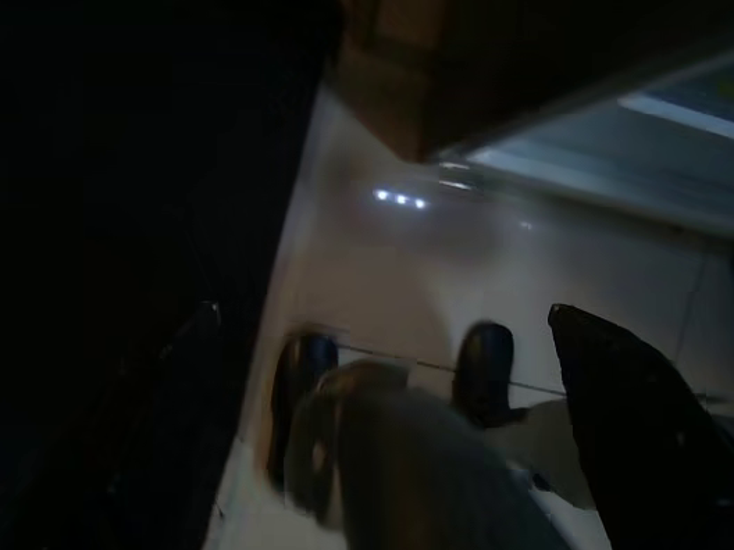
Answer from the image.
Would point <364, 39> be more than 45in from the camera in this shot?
No.
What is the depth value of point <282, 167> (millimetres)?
682mm.
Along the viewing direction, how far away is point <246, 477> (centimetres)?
66.9cm.
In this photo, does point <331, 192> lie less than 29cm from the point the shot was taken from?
No.
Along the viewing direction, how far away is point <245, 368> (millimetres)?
660mm.
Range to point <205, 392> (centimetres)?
9.6cm.
